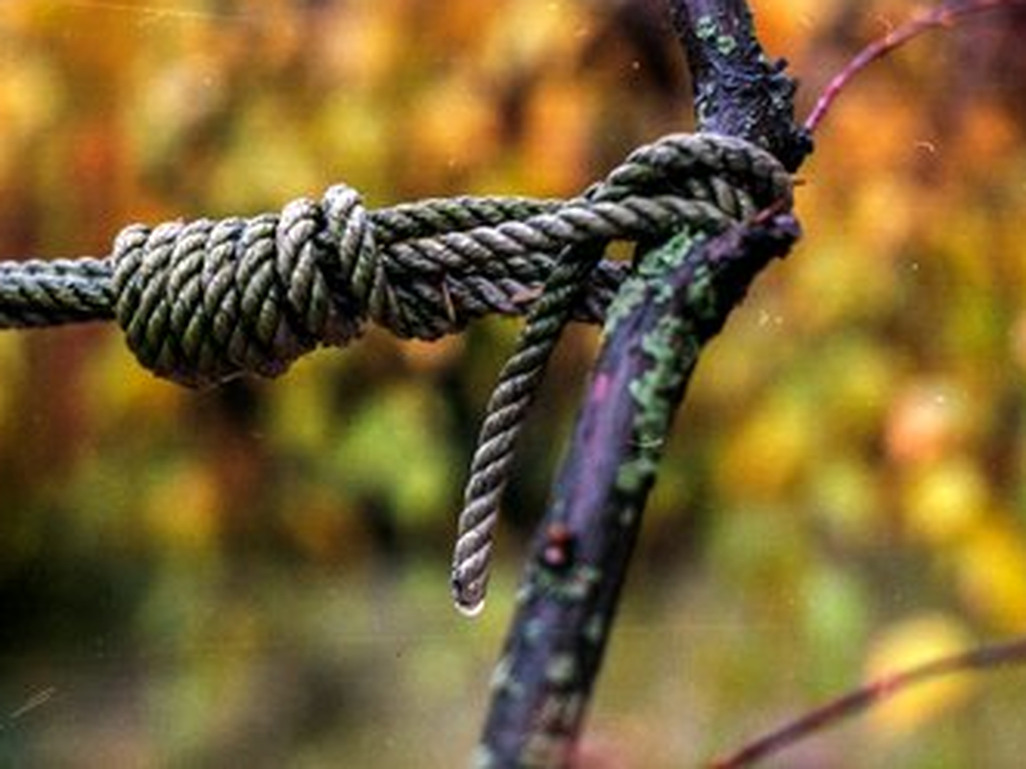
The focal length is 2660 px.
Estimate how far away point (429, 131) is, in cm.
101.2
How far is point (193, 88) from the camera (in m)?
1.011
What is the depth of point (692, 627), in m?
1.159
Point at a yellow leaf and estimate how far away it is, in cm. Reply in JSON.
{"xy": [912, 655], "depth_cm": 103.8}
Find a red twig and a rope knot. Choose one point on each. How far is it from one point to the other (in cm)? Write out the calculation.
Red twig: pixel (912, 32), depth: about 48.2 cm
Rope knot: pixel (252, 289), depth: about 51.2 cm
Offset across the image: about 12.9 cm
Depth offset = 51.2 - 48.2 = 3.0 cm
Straight-line distance = sqrt(offset across the image^2 + depth offset^2) = sqrt(12.9^2 + 3.0^2) = 13.2 cm
